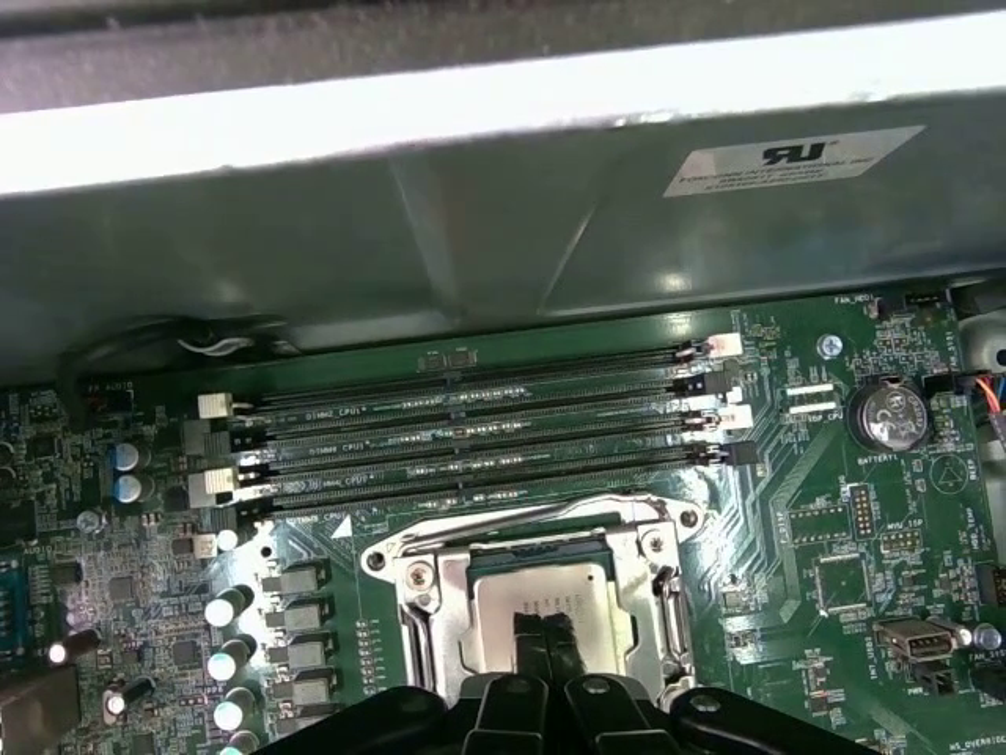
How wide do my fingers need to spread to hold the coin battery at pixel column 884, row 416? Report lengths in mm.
Probably around 24 mm.

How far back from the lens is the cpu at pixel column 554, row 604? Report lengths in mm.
The depth is 179 mm.

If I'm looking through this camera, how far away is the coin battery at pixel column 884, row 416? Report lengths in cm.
About 18.7 cm from the camera.

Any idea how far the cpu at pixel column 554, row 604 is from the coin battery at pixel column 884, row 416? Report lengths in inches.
Best guess: 4.5 in.

